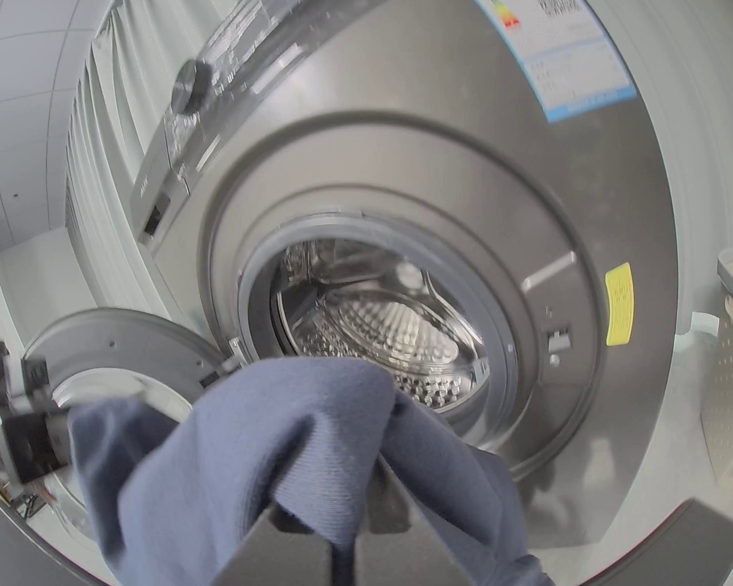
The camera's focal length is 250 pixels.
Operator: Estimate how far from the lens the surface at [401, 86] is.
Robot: From the viewpoint of this photo, the surface at [401, 86] is 13.3 cm away.
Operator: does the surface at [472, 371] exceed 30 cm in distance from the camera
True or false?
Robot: True
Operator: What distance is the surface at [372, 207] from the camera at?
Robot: Measured from the camera, the surface at [372, 207] is 18.5 cm away.
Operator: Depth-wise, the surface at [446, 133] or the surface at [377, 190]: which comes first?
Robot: Of the surface at [446, 133] and the surface at [377, 190], the shallower in depth is the surface at [446, 133].
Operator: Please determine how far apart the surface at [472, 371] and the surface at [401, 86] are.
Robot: The 3D distance between the surface at [472, 371] and the surface at [401, 86] comes to 53.3 cm.
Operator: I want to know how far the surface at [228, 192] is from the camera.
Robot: In this image, the depth of the surface at [228, 192] is roughly 22.8 cm.
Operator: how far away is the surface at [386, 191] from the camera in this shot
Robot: Measured from the camera, the surface at [386, 191] is 17.8 cm away.
